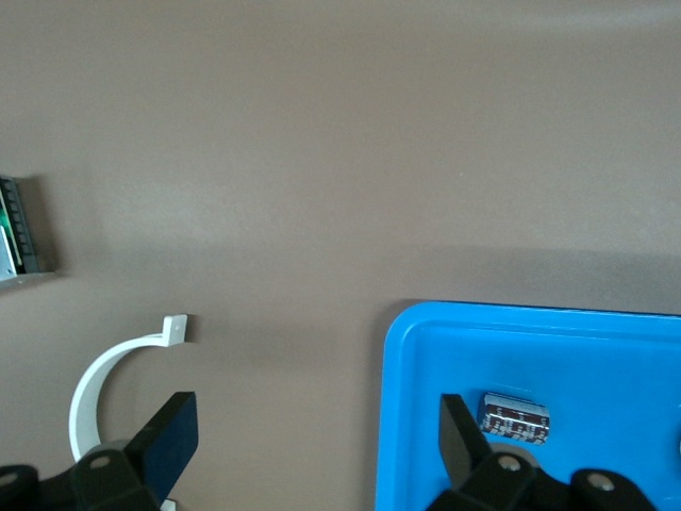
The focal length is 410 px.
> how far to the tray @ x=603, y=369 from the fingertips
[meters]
About 0.266 meters.
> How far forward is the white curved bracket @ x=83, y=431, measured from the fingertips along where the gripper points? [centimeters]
Around 19.0 centimeters forward.
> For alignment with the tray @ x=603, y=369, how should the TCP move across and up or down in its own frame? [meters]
To center the tray @ x=603, y=369 on the tool axis, the gripper moves 0.214 meters to the right and 0.038 meters down.
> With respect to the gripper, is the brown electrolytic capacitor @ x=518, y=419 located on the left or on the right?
My answer: right.
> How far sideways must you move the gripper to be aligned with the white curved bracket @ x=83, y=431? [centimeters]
I'd say 22.1 centimeters to the left.
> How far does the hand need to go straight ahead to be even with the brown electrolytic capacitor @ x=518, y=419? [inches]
Approximately 5.3 inches.
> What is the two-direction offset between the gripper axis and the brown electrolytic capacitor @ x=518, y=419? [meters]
The gripper should go 0.139 meters to the right and 0.068 meters down.
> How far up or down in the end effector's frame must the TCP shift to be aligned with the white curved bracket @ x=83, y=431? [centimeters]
The TCP, moving up or down in gripper coordinates to center on the white curved bracket @ x=83, y=431, needs to go 10.7 centimeters down.
